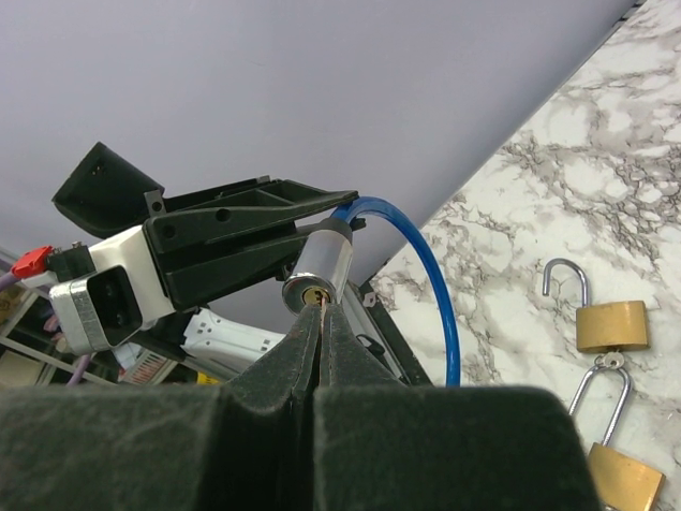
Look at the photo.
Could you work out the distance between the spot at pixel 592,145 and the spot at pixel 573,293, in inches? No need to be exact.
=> My estimate is 10 inches.
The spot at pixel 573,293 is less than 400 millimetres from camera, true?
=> no
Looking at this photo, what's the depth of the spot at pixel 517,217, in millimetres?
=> 635 millimetres from the camera.
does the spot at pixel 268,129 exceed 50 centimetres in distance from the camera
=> yes
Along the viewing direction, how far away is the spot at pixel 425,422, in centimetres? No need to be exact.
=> 3 centimetres from the camera.
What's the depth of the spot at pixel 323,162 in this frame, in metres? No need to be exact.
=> The depth is 0.73 metres.
